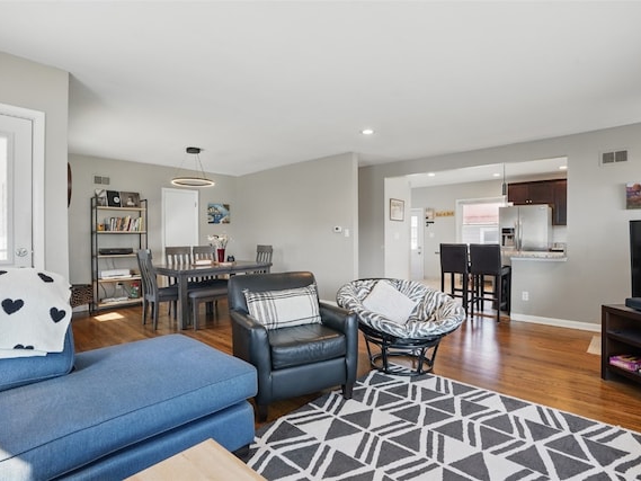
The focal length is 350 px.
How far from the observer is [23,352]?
1.58 metres

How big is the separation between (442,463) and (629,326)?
88.2 inches

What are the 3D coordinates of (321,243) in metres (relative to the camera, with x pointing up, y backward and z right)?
(-0.06, -5.87, 0.02)

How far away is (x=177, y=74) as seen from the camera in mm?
2762

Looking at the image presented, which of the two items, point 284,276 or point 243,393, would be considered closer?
point 243,393

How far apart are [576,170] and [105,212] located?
268 inches

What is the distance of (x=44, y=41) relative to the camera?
7.42 ft

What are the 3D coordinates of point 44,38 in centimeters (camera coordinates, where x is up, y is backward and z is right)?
(129, -224, -176)

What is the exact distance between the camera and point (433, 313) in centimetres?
313

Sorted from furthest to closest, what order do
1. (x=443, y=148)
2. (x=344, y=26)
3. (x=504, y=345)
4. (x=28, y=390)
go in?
(x=443, y=148) → (x=504, y=345) → (x=344, y=26) → (x=28, y=390)

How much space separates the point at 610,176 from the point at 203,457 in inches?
195

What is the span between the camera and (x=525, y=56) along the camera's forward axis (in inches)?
97.7

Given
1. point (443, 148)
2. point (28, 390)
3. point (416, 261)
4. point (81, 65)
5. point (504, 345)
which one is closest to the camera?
point (28, 390)

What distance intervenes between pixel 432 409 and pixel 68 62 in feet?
11.6

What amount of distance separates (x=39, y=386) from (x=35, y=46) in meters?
2.19

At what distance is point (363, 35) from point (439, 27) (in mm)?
459

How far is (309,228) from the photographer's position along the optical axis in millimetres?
6053

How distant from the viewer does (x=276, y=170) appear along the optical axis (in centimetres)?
667

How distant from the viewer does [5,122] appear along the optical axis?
2386 millimetres

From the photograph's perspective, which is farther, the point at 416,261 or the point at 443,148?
the point at 416,261

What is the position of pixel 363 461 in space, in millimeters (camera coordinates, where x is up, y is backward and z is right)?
(-1138, -1822, 220)

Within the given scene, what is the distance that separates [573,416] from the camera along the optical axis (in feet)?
7.39

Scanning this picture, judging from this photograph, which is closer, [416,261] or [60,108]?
[60,108]
